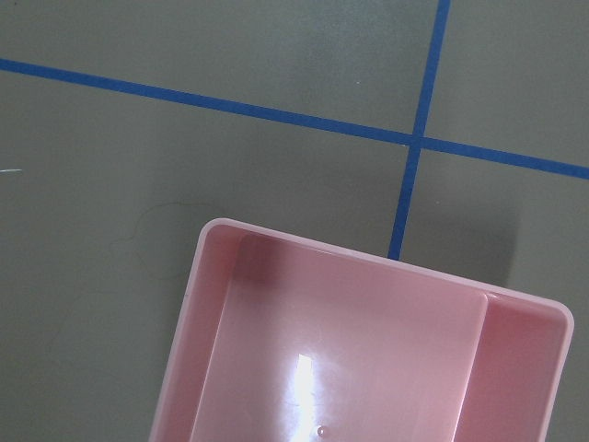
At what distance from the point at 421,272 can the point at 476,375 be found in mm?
153

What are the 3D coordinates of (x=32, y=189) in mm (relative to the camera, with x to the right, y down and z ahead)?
(-240, -28, 388)

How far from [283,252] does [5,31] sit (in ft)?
1.074

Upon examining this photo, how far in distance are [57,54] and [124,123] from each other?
0.295 feet

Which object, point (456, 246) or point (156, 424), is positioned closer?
point (156, 424)

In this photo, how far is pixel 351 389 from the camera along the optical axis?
373 millimetres

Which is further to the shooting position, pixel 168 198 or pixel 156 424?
pixel 168 198

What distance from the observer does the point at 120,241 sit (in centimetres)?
38.5

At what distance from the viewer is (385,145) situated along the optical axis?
14.75 inches

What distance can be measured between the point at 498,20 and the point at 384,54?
0.103 metres

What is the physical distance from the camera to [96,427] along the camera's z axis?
38.5cm

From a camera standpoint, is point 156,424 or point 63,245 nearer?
point 156,424

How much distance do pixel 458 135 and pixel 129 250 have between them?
0.310 metres

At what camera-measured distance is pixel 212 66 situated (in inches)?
15.01

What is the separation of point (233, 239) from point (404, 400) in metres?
0.204

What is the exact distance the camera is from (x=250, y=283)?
378 millimetres

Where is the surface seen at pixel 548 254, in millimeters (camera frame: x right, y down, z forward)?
(219, 30, 368)

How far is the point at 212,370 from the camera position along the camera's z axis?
379 millimetres

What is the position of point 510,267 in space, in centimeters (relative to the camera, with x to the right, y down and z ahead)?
(18.6, 4.2, 37.0)

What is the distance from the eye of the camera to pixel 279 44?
379 mm

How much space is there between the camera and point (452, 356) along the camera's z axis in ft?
1.213
